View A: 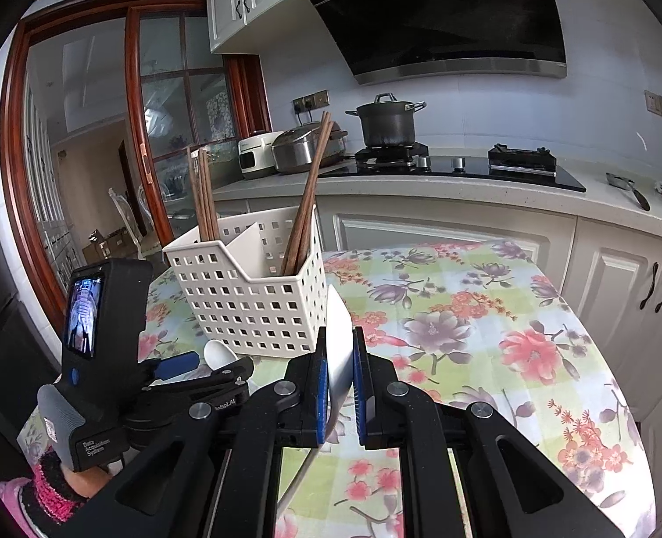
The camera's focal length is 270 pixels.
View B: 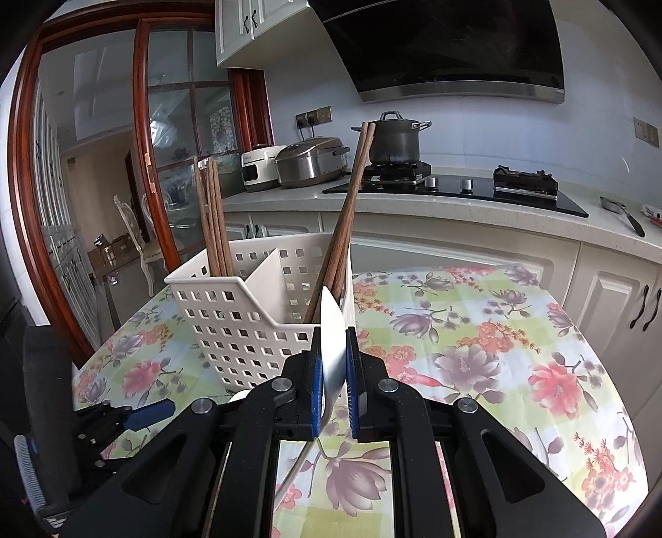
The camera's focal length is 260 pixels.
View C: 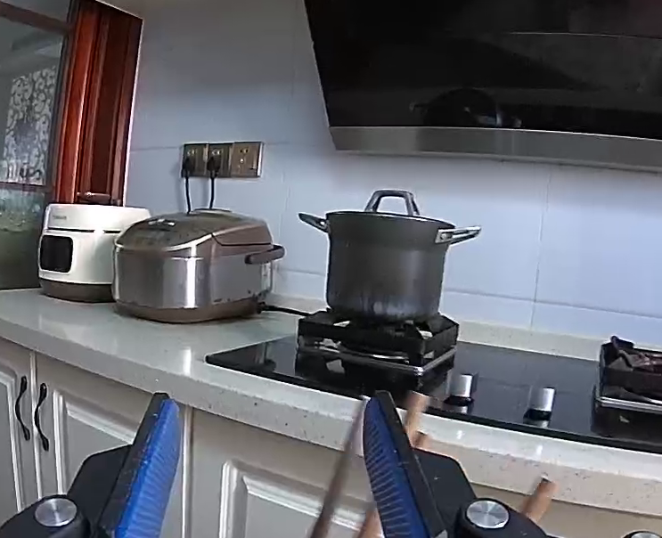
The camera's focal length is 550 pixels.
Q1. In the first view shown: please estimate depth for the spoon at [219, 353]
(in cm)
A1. Depth: 29.7cm.

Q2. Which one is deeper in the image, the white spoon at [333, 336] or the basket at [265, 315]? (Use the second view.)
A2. The basket, by depth.

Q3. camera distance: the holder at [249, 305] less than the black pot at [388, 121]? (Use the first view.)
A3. Yes.

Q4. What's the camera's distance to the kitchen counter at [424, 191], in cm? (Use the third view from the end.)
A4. Somewhere near 58.3cm.

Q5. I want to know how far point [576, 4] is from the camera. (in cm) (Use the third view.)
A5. Roughly 77.4cm from the viewpoint.

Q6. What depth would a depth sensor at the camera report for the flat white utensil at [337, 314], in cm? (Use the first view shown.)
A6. About 10.9cm.

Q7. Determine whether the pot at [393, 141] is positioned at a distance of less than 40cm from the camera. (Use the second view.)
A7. No.

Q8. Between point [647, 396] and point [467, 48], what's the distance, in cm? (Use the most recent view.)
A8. Straight line: 63.9cm.

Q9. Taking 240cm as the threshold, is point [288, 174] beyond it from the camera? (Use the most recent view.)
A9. No.

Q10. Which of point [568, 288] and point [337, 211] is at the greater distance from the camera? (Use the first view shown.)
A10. That would be point [337, 211].

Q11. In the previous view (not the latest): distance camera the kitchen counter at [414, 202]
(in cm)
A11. It's 56.8cm away.

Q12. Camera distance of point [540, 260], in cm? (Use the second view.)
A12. 44.5cm, roughly.

